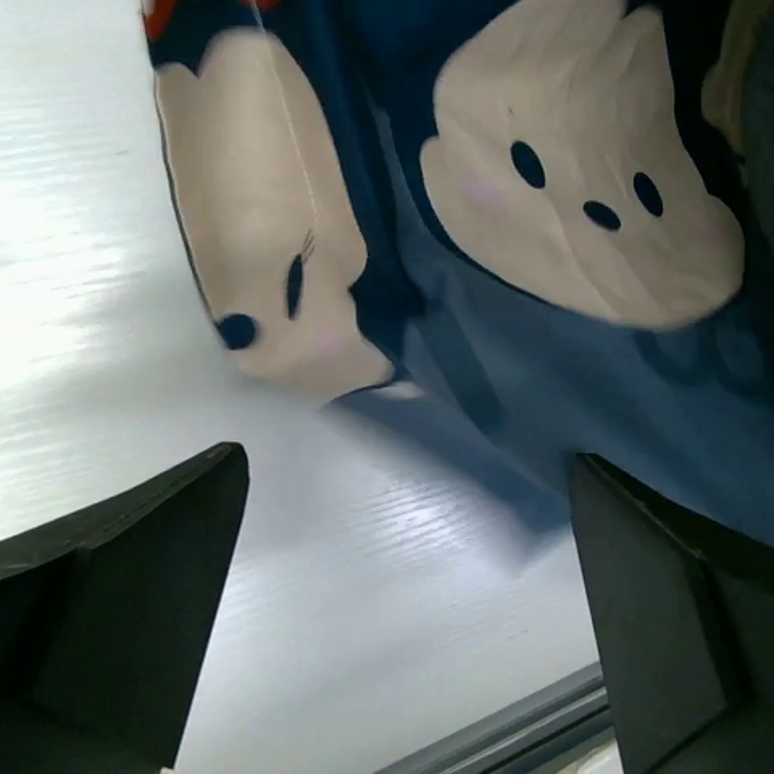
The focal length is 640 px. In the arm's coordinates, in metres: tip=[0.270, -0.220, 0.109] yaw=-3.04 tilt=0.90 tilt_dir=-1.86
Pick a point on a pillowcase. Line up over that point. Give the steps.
Pillowcase: pixel (584, 178)
Going straight down, the gripper lands at: (303, 420)
Gap right in the picture ≈ 0.109 m
Gap up in the picture ≈ 0.096 m
Picture right, in the arm's axes = (cos(yaw), sin(yaw)) = (cos(-3.04), sin(-3.04)) = (-0.995, -0.101)
Picture up, in the arm's axes = (-sin(yaw), cos(yaw)) = (0.101, -0.995)
Move = gap right × picture right + gap up × picture up = 0.109 × (-0.995, -0.101) + 0.096 × (0.101, -0.995) = (-0.099, -0.107) m
New position = tip + move = (0.270, -0.220) + (-0.099, -0.107) = (0.171, -0.327) m
Length of the move = √((-0.099)² + (-0.107)²) = 0.146 m
Already lined up (within 0.02 m)? 0.146 ≥ 0.02, so no
